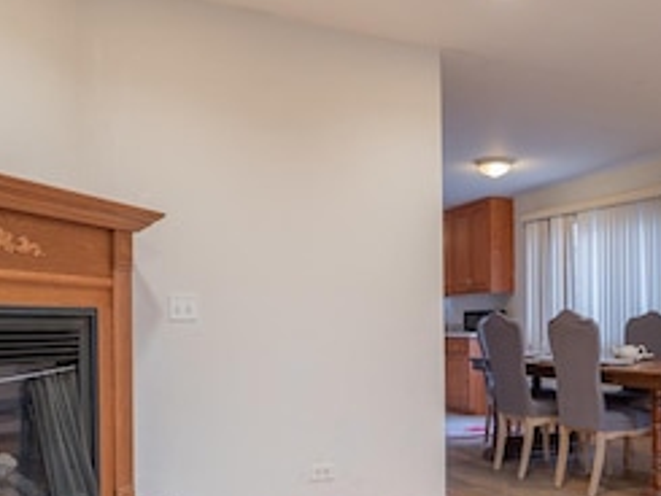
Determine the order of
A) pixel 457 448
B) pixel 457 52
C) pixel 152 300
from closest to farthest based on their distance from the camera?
1. pixel 152 300
2. pixel 457 52
3. pixel 457 448

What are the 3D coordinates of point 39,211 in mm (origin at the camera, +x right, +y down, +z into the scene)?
(-884, -95, 2266)

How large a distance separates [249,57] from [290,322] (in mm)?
1194

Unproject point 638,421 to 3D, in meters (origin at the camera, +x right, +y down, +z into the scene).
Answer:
(1.85, 1.04, 3.70)

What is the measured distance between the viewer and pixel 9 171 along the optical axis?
8.52ft

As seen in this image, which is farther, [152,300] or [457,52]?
[457,52]

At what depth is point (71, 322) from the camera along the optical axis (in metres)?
2.40

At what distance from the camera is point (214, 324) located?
9.81 feet

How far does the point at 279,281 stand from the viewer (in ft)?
10.2

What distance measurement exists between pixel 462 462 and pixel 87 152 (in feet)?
10.7

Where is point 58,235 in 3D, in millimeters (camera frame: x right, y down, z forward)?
(-877, -21, 2387)

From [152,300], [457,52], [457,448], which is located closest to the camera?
[152,300]

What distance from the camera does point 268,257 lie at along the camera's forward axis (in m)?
3.11

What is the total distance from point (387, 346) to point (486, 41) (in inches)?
63.3

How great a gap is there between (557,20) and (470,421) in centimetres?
466

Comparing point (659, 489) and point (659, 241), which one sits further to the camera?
point (659, 241)

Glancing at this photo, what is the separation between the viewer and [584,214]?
248 inches

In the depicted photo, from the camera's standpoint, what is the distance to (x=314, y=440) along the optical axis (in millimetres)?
3090

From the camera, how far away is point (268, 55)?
10.6 feet

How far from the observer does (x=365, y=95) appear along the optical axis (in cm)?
337

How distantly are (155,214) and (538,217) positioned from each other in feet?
16.9

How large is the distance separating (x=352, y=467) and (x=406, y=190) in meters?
1.40
